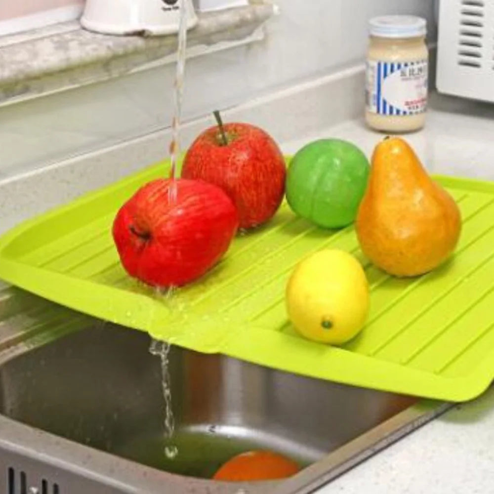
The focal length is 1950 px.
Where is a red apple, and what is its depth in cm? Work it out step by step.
Location: (174, 231)
Endpoints: (118, 254), (234, 207)
Span in the image = √((234 − 118)² + (254 − 207)²) = 125 px
True span ≈ 9.0 cm
Depth = focal length × true span ÷ span in the image = 1950 × 9.0 ÷ 125 = 140.4 cm
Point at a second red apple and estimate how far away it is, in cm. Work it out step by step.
Location: (240, 168)
Endpoints: (202, 133), (278, 206)
Span in the image = √((278 − 202)² + (206 − 133)²) = 105 px
True span ≈ 8.1 cm
Depth = focal length × true span ÷ span in the image = 1950 × 8.1 ÷ 105 = 150.4 cm
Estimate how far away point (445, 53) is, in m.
1.851
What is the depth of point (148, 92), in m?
1.631
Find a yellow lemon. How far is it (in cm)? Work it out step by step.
Location: (328, 297)
Endpoints: (326, 342), (329, 249)
Span in the image = √((329 − 326)² + (342 − 249)²) = 93 px
True span ≈ 6.3 cm
Depth = focal length × true span ÷ span in the image = 1950 × 6.3 ÷ 93 = 132.1 cm
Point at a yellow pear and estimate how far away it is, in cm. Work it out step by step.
Location: (405, 213)
Endpoints: (387, 137), (420, 273)
Span in the image = √((420 − 387)² + (273 − 137)²) = 140 px
True span ≈ 10.1 cm
Depth = focal length × true span ÷ span in the image = 1950 × 10.1 ÷ 140 = 140.7 cm
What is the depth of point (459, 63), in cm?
184.5
